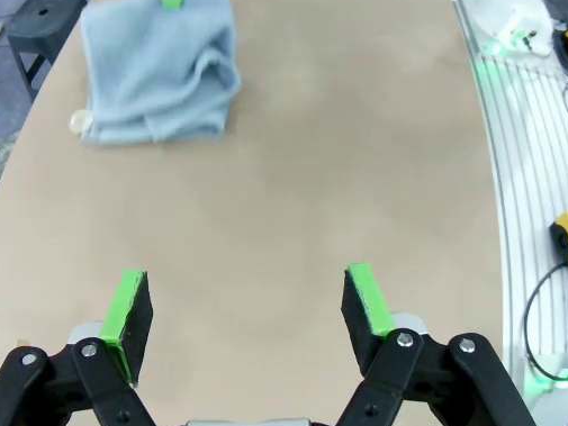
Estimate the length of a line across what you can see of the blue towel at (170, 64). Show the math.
Actual span: about 16.5 cm
Endpoints: (89, 71), (234, 59)
Span in pixels = sqrt((234 - 89)^2 + (71 - 59)^2) = 145 px
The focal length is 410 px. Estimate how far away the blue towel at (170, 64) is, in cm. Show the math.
Depth = focal length * actual span / span in pixels = 410 * 16.5 / 145 = 46.7 cm
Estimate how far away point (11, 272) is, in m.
0.387
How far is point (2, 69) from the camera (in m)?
1.721
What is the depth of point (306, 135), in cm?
46.8
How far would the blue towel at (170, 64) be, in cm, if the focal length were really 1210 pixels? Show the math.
Depth = focal length * actual span / span in pixels = 1210 * 16.5 / 145 = 137.7 cm
